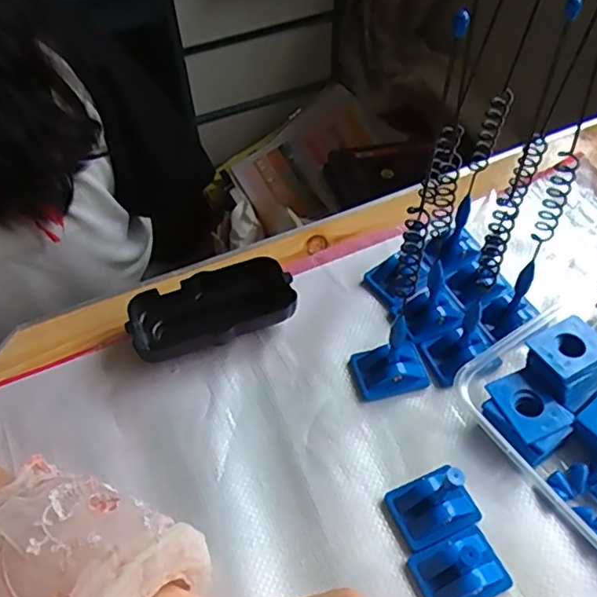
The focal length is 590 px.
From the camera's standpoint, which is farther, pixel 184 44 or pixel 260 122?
pixel 260 122

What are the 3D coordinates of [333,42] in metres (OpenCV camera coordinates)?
(0.074, -0.542, 1.250)

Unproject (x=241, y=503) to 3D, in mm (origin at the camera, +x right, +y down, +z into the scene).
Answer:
(-32, 117, 335)

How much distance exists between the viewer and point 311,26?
44.81 inches

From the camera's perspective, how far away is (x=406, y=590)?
1.009 feet

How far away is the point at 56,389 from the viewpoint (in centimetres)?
39.1

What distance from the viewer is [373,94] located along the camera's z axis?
1276 millimetres

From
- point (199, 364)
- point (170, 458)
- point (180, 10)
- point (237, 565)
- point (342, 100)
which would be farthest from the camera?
point (342, 100)

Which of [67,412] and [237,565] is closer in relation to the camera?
[237,565]

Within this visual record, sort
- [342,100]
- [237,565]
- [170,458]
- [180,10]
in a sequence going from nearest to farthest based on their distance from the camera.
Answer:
[237,565] < [170,458] < [180,10] < [342,100]

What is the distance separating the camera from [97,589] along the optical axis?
237 mm

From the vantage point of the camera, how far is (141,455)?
1.171 feet

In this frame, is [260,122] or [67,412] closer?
[67,412]

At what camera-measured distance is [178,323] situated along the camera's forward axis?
16.35 inches

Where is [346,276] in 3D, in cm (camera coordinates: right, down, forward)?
(3.6, -1.7, 44.0)

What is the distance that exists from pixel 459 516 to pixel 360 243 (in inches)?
8.54

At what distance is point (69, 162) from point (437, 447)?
478 mm

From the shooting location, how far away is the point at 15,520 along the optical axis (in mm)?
262

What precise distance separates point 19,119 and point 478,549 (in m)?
0.553

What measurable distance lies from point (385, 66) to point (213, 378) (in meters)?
1.035

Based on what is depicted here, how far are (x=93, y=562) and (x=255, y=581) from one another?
0.322 feet

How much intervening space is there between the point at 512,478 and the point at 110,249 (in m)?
0.579

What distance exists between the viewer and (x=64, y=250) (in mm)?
687
